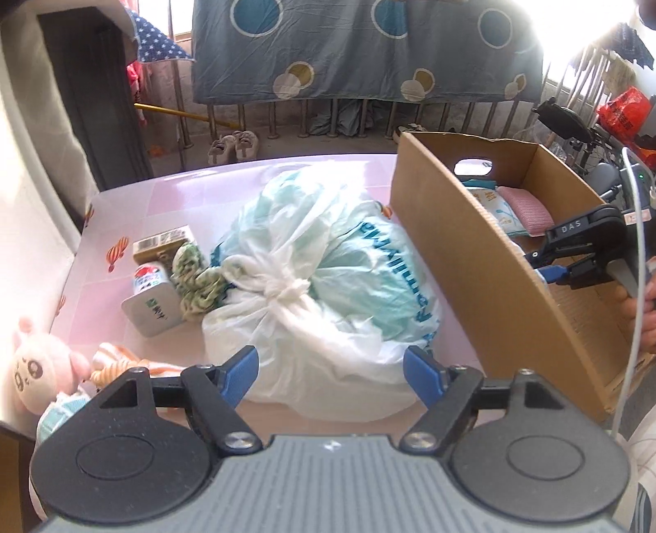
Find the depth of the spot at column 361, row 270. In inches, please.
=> 10
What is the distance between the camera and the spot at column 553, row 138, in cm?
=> 125
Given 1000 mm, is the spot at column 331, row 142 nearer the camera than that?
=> no
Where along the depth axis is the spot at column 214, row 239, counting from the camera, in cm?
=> 38
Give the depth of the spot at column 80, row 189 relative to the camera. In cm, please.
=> 37
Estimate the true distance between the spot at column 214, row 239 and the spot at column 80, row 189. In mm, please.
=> 283
